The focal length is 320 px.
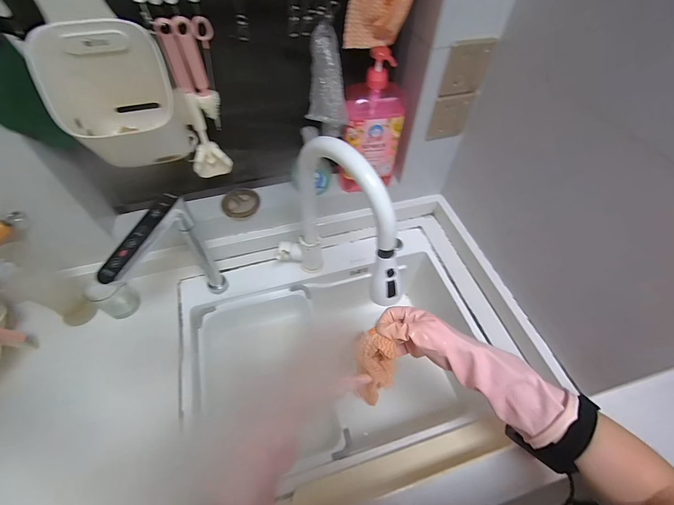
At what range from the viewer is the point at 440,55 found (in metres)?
0.538

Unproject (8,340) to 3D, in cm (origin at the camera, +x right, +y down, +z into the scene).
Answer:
(-58.1, 15.6, 55.8)

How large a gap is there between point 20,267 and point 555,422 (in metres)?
0.834

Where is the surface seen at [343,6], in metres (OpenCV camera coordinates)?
(0.009, -0.361, 0.463)

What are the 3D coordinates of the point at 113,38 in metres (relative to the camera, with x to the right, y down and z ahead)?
(-0.297, -0.284, 0.419)

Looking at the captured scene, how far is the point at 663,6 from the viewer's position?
0.345 m

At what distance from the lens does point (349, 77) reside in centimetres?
61.6

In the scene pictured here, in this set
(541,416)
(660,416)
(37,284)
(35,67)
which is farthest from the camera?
(660,416)

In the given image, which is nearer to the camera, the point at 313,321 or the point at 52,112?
the point at 52,112

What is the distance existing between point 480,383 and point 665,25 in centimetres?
45.1

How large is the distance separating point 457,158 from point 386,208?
1.391ft

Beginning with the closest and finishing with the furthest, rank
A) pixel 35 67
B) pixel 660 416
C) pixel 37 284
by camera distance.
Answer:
pixel 35 67 → pixel 37 284 → pixel 660 416

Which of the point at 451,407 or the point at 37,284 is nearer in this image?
the point at 37,284

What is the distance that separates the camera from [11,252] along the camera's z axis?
54.4cm

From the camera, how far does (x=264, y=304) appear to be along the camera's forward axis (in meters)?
0.716

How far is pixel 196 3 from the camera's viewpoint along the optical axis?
415 mm

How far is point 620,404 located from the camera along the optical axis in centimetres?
74.6

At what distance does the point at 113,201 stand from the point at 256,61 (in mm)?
432

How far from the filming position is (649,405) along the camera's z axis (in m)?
0.704

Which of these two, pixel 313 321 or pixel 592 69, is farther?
pixel 313 321

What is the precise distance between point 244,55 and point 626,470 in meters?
0.903

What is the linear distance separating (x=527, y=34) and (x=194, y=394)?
86.6 centimetres

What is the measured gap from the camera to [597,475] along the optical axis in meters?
0.317
